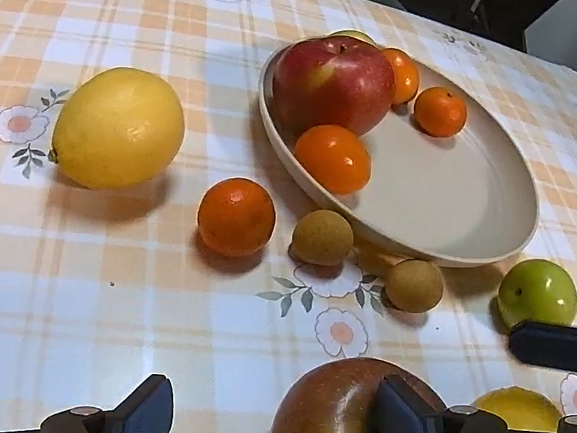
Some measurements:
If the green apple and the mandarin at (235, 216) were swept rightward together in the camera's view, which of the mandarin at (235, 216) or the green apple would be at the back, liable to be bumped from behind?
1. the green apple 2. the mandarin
2
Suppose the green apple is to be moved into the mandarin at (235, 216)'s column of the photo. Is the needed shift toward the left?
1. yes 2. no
1
